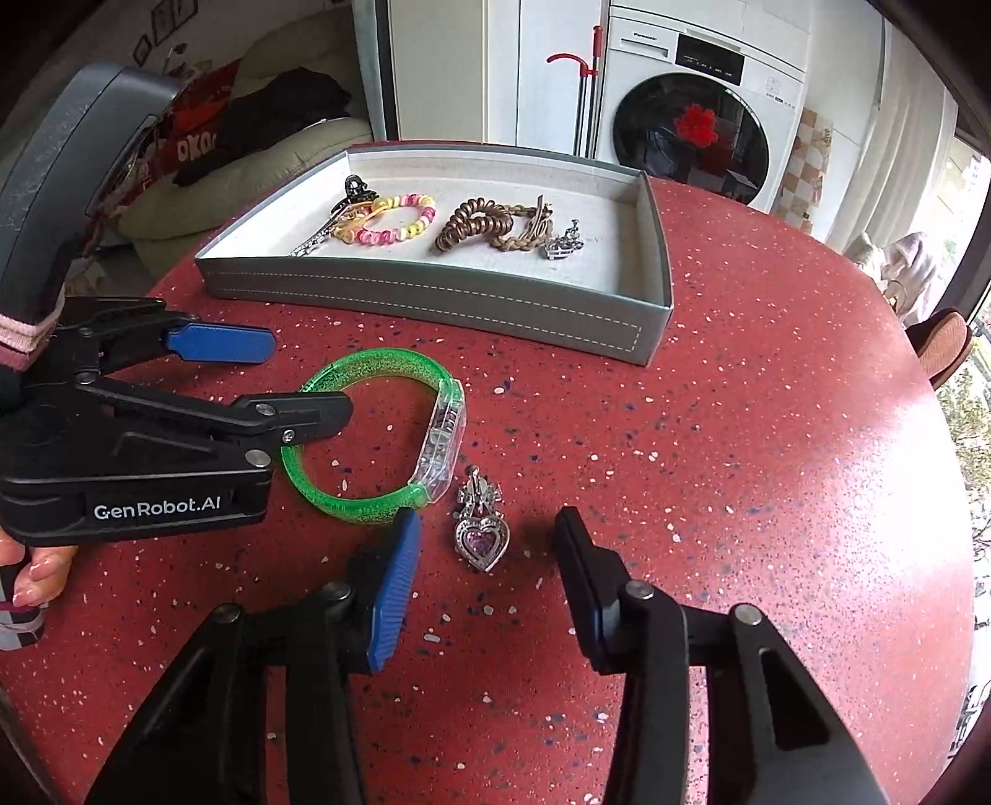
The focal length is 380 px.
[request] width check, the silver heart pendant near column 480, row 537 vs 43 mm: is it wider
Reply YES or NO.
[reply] NO
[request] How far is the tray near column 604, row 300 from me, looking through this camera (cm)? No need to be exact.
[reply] The depth is 14 cm.
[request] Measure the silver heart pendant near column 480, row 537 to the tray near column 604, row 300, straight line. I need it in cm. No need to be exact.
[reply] ~10 cm
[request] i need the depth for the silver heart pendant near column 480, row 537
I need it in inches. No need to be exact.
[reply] About 5 in.
